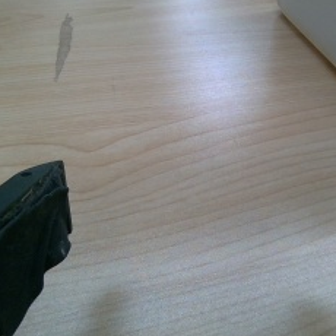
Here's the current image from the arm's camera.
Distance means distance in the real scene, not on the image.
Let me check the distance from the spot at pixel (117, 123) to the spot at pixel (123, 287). about 0.092 m
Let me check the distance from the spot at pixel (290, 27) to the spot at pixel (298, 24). about 0.019 m
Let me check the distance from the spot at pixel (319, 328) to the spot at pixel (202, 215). about 0.060 m
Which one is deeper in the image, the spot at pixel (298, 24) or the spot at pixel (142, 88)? the spot at pixel (298, 24)
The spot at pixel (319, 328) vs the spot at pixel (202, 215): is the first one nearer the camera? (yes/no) yes
